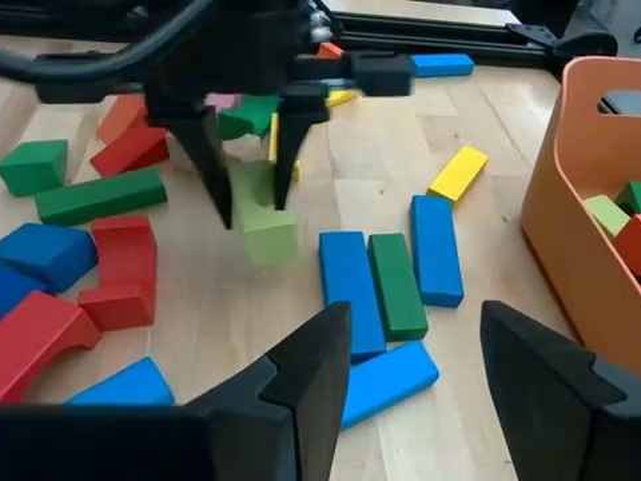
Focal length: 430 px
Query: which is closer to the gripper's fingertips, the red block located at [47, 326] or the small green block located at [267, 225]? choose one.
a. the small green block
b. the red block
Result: a
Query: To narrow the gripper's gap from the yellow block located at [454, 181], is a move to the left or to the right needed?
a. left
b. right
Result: b
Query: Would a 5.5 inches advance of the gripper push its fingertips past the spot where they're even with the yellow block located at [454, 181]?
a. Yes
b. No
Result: b
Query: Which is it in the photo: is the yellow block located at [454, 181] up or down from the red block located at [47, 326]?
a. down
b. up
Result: b
